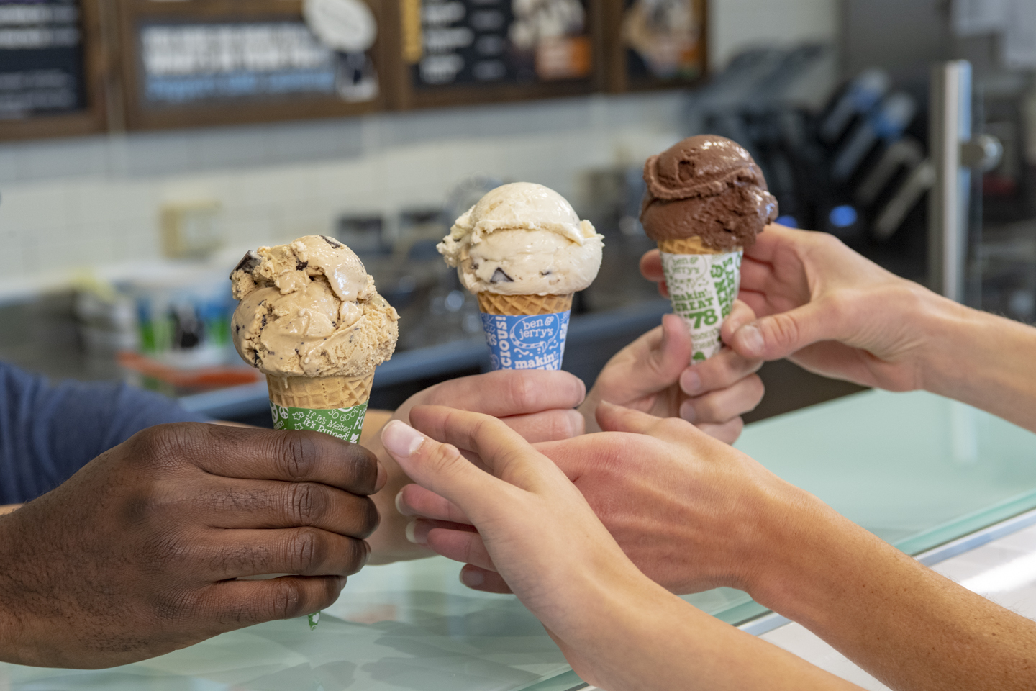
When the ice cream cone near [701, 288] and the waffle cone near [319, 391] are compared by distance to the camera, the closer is the waffle cone.
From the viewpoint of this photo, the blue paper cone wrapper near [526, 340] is 710 mm away.
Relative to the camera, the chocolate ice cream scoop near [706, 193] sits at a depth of 758 mm.
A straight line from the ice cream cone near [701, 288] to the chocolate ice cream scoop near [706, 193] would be 54 mm long.
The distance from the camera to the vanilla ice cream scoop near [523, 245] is 690 mm.
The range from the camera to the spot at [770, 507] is 651 mm.
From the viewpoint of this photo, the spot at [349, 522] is 624 mm away.
